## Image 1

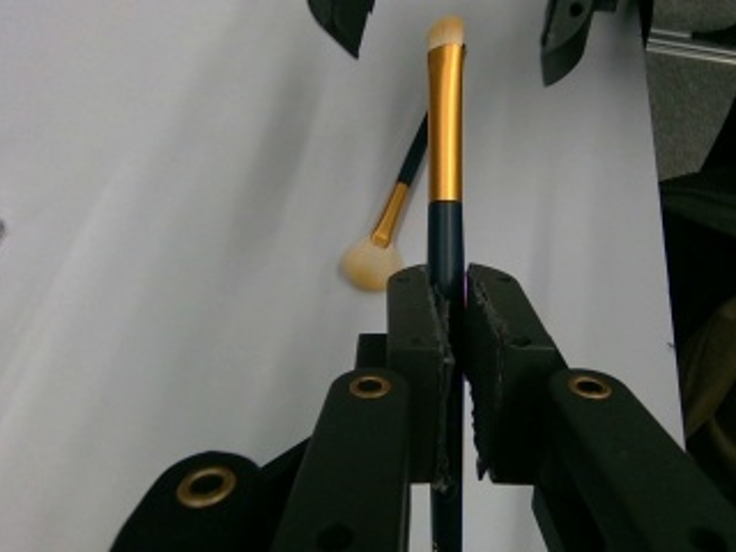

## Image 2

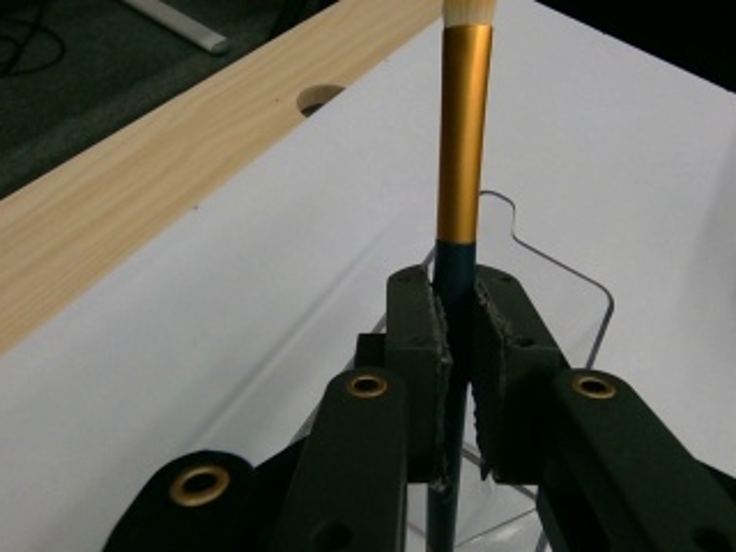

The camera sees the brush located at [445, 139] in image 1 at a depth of 0.093 meters.
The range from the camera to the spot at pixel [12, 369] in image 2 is 0.223 meters.
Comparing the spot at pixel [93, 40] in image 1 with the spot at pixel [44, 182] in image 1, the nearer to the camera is the spot at pixel [44, 182] in image 1.
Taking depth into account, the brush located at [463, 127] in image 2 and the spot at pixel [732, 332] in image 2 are 0.278 meters apart.
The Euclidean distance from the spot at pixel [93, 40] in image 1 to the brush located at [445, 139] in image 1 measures 0.285 meters.
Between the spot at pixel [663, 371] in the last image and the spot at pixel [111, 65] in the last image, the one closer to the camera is the spot at pixel [663, 371] in the last image.
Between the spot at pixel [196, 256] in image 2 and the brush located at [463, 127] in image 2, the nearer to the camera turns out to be the brush located at [463, 127] in image 2.
